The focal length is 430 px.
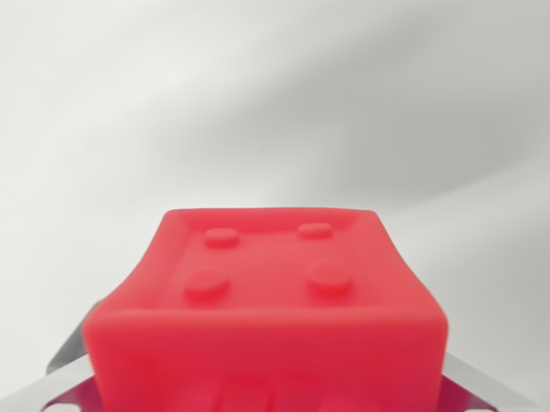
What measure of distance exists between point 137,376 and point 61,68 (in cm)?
17.7

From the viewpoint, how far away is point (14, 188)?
0.710 feet

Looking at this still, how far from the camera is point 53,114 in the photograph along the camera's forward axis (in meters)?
0.206

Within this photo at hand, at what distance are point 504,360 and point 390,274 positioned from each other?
0.692 feet

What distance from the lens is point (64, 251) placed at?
0.742 ft

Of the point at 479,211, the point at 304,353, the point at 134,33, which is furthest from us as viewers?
the point at 479,211

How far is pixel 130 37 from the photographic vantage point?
0.642 ft

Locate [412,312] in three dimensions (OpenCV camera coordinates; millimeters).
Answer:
(20, 16, 67)

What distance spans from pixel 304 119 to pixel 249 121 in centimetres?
2.6

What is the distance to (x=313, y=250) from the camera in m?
0.088

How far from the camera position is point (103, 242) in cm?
22.5

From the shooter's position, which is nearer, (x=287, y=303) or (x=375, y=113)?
(x=287, y=303)

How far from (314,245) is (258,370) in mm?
30

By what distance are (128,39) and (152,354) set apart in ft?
0.554

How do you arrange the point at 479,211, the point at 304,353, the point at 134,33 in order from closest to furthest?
the point at 304,353 < the point at 134,33 < the point at 479,211

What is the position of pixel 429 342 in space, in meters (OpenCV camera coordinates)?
(0.022, 0.021, 0.067)

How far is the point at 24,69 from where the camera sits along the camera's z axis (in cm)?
20.0

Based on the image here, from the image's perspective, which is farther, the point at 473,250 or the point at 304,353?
the point at 473,250

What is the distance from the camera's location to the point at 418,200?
218mm

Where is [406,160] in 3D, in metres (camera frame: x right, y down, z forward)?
(0.060, -0.023, 0.212)

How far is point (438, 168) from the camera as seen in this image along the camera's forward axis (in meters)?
0.213

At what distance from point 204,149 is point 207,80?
32 millimetres

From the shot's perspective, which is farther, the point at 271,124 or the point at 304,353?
the point at 271,124
